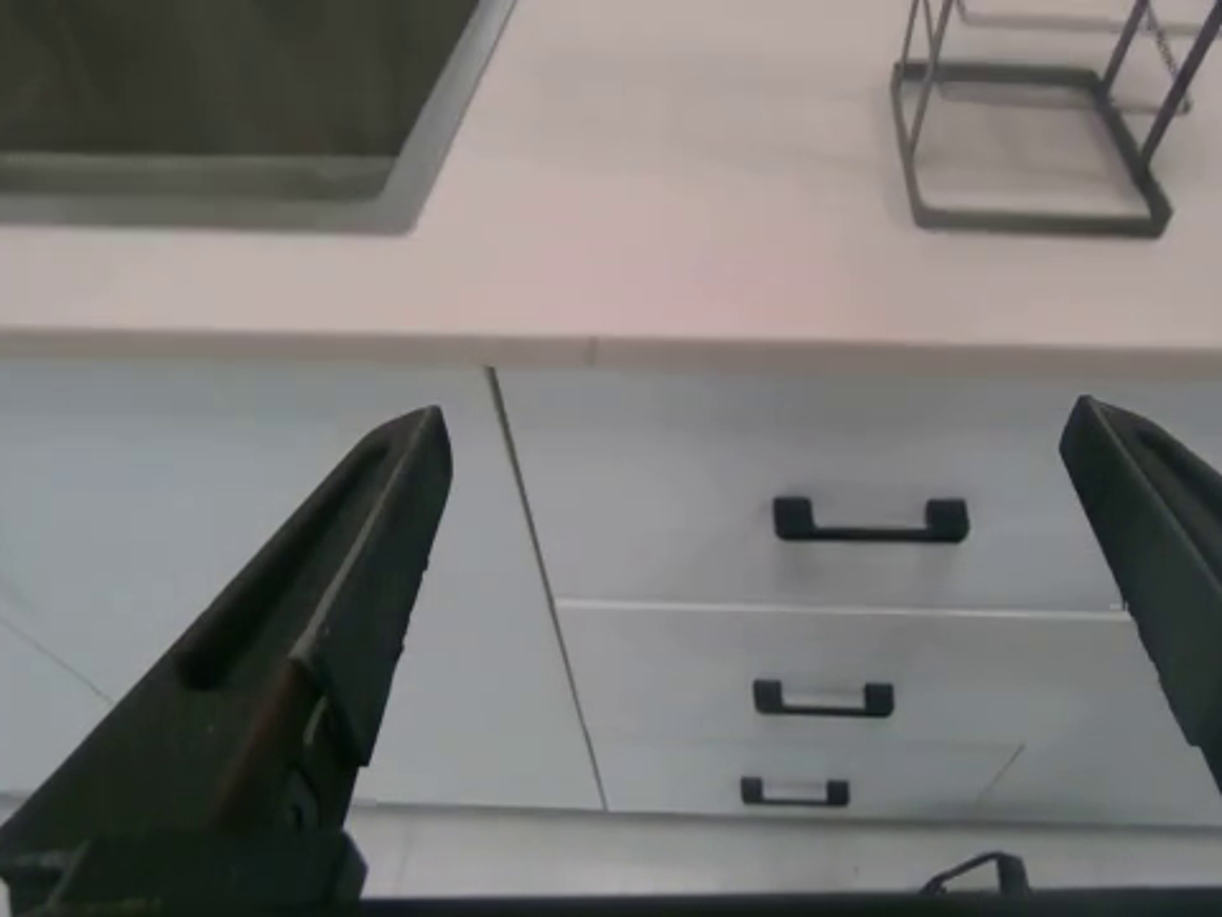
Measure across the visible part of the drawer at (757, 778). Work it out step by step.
True size ~ 37.8 cm
Edges: (601, 775), (990, 784)
Size in pixels = sqrt((990 - 601)**2 + (784 - 775)**2) = 389 px
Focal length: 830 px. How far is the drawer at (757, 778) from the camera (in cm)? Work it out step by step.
Depth = focal length * true size / size in pixels = 830 * 37.8 / 389 = 80.7 cm
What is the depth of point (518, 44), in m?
0.54
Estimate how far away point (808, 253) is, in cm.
39.0
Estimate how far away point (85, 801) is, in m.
0.07
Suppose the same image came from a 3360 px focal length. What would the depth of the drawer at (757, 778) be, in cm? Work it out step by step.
Depth = focal length * true size / size in pixels = 3360 * 37.8 / 389 = 326.5 cm
